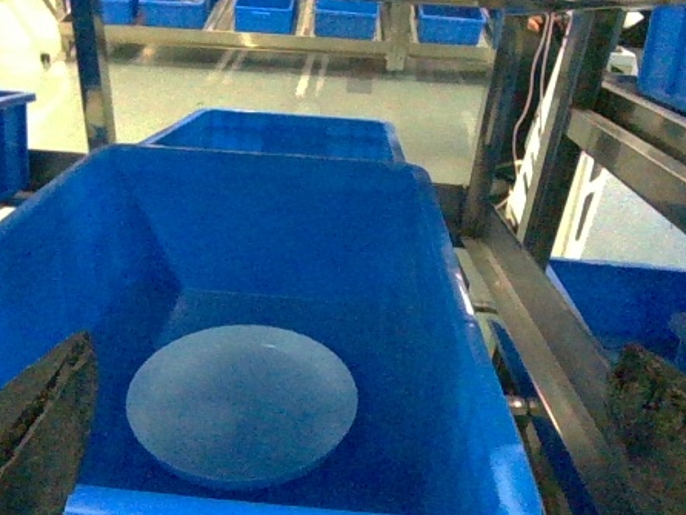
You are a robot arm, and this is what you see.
the tray at (240, 406) physical width: 18.6 centimetres
